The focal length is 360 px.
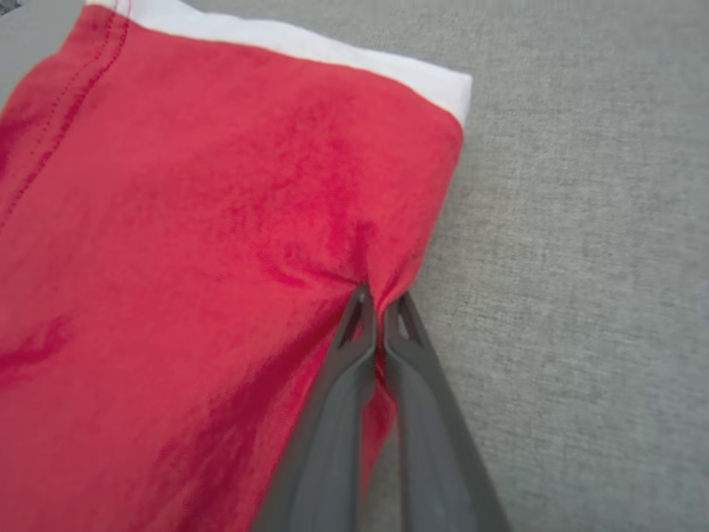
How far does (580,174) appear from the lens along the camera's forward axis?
4.94 inches

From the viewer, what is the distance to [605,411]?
3.74 inches

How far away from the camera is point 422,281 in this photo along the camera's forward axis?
0.395ft

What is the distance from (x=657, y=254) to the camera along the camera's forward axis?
0.109m

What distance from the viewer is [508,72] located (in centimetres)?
15.5

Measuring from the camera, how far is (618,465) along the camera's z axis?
0.090 meters

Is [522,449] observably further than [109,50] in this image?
No

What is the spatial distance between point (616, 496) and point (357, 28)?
0.222m

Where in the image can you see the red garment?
(174, 244)

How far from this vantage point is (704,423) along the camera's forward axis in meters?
0.089

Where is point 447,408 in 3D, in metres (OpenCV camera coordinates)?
(0.017, 0.025, 0.064)

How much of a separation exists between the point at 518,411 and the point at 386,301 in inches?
1.90

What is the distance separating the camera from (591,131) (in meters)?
0.133

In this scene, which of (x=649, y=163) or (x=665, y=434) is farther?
(x=649, y=163)

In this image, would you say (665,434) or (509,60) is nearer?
(665,434)

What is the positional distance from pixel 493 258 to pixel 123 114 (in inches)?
6.74

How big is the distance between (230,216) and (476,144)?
3.77 inches

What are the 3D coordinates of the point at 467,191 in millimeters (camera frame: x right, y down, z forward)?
(41, -27, 131)
